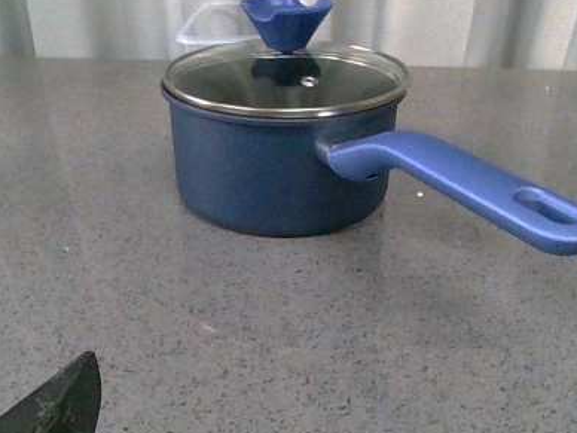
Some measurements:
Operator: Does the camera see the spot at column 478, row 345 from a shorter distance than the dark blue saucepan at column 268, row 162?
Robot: Yes.
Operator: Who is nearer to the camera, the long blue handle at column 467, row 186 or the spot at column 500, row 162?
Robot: The long blue handle at column 467, row 186.
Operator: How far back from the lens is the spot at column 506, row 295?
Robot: Around 34.2 cm.
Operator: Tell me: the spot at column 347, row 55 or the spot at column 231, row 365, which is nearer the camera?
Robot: The spot at column 231, row 365.
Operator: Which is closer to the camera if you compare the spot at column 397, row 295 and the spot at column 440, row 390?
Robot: The spot at column 440, row 390.
